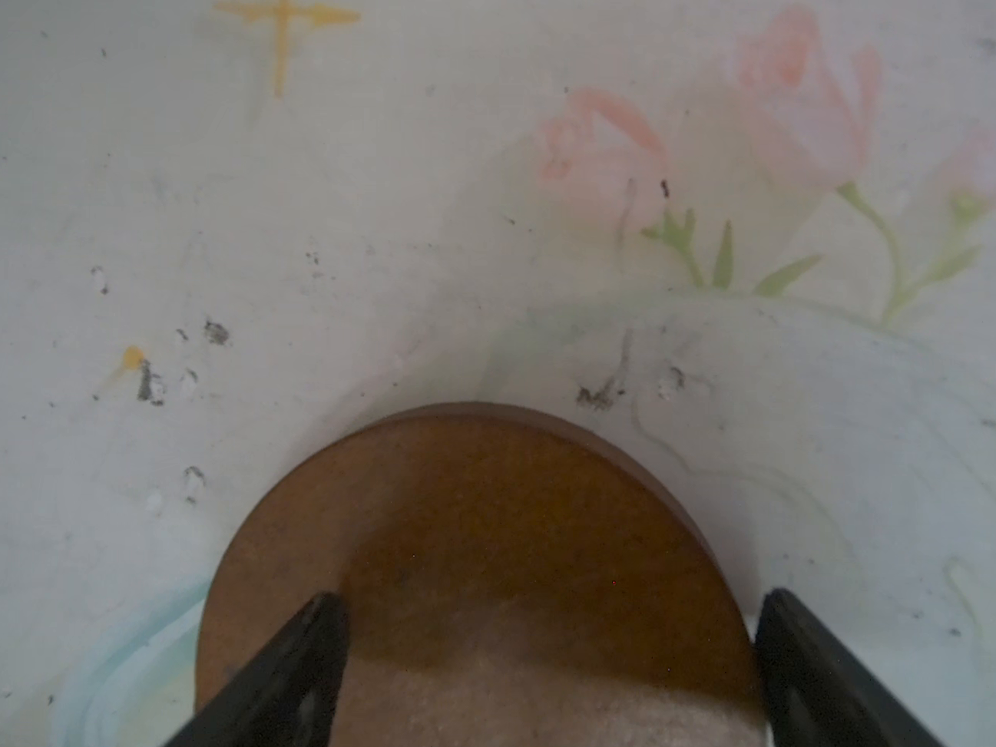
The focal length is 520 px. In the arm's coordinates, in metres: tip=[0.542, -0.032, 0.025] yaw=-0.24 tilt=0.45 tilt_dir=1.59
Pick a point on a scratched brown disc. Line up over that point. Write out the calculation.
Scratched brown disc: at (550, 675)
Spot straight below the gripper: (550, 629)
Offset right in the picture ≈ 0.001 m
Offset up in the picture ≈ -0.004 m
Picture right, in the arm's axes = (cos(yaw), sin(yaw)) = (cos(-0.24), sin(-0.24)) = (0.971, -0.238)
Picture up, in the arm's axes = (-sin(yaw), cos(yaw)) = (0.238, 0.971)
Move = offset right × picture right + offset up × picture up = 0.001 × (0.971, -0.238) + (-0.004) × (0.238, 0.971) = (0.000, -0.004) m
Target = tip + move = (0.542, -0.032) + (0.000, -0.004) = (0.542, -0.036) m
Distance to move = √(0.000² + (-0.004)²) = 0.004 m
Lined up to begin with (within 0.02 m)? 0.004 < 0.02, so yes
